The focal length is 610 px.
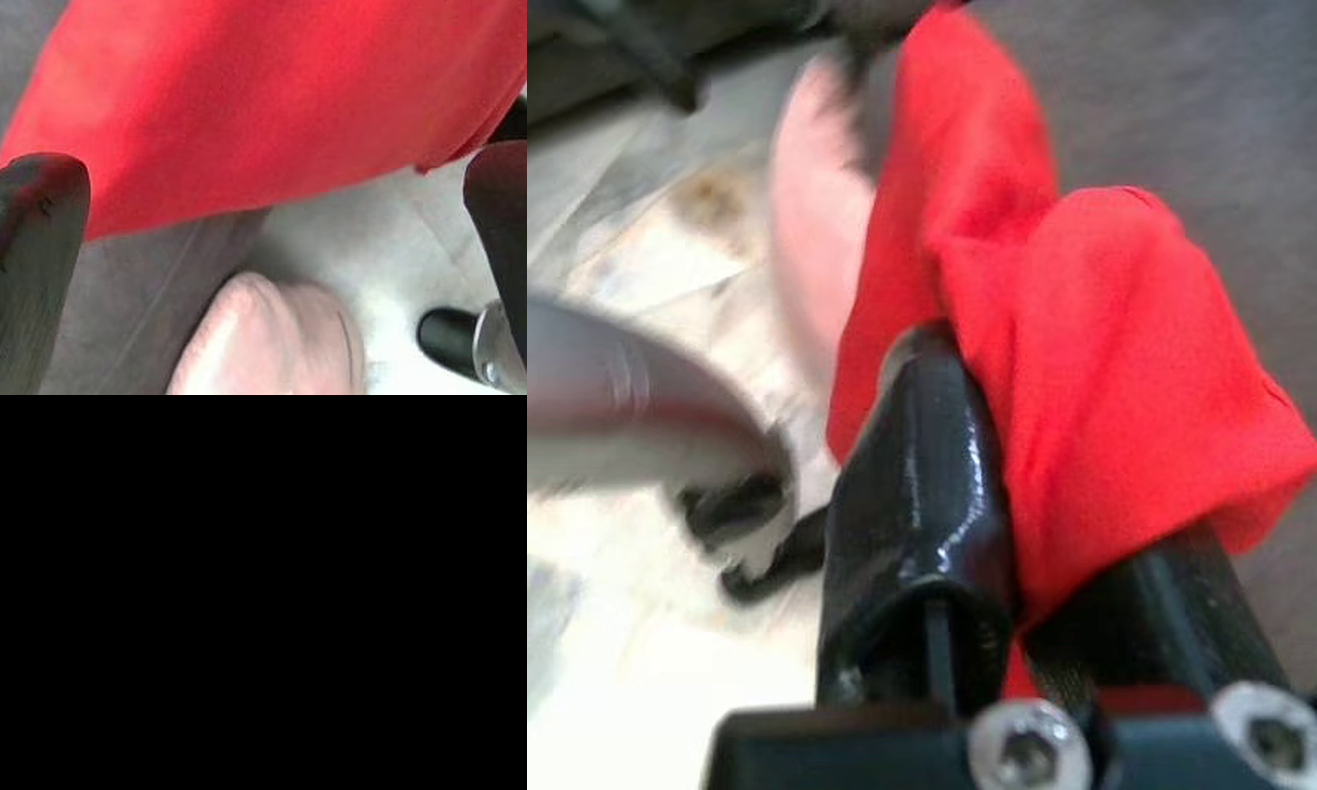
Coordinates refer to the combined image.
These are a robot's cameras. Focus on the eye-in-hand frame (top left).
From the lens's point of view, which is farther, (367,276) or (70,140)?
(367,276)

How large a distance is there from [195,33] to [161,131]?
0.098 feet

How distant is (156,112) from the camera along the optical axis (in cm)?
16.4

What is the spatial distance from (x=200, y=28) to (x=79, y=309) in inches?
9.85

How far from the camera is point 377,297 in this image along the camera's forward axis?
69.2 cm

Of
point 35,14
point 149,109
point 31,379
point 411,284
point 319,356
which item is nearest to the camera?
point 31,379

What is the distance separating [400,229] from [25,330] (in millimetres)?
646

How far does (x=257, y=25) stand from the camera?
168 mm

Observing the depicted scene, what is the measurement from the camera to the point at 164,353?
422 mm

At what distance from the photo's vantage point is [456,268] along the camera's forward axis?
68.0cm

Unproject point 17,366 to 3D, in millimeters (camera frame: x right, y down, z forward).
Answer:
(-29, 20, 73)

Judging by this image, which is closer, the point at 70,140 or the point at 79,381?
the point at 70,140

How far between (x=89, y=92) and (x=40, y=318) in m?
0.094

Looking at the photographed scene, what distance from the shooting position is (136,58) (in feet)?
0.513

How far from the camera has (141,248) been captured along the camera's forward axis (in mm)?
375

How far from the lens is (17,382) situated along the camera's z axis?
0.240ft

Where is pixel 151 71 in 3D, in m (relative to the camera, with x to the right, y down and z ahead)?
(-0.030, -0.034, 0.157)

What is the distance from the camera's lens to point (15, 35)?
35.0cm

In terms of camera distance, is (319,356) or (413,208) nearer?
(319,356)

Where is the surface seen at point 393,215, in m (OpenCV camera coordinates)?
(0.146, 0.019, 0.699)

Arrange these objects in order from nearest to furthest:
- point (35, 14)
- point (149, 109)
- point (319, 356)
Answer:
point (149, 109), point (35, 14), point (319, 356)

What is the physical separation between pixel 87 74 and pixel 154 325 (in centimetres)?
27.2

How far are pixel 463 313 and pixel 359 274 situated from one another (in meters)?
0.115
